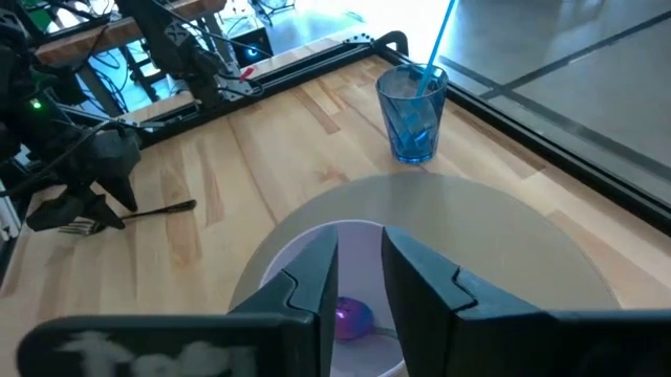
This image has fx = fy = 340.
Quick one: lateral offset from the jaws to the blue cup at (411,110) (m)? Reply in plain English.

Laterally, the blue cup at (411,110) lies away from the gripper tips by 0.083 m to the right.

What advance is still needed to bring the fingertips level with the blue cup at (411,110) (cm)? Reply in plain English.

In the pointing direction, the distance still to close between the jaws and the blue cup at (411,110) is 32.8 cm.

